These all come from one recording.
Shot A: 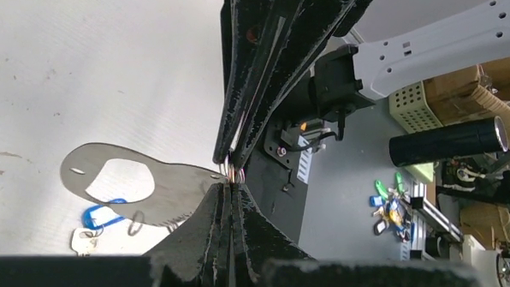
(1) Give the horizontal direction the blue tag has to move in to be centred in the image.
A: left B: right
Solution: B
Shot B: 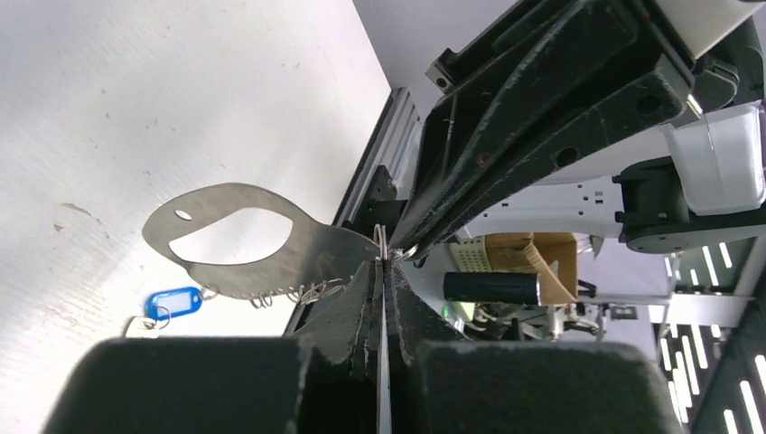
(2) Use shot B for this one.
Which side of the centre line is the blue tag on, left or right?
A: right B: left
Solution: B
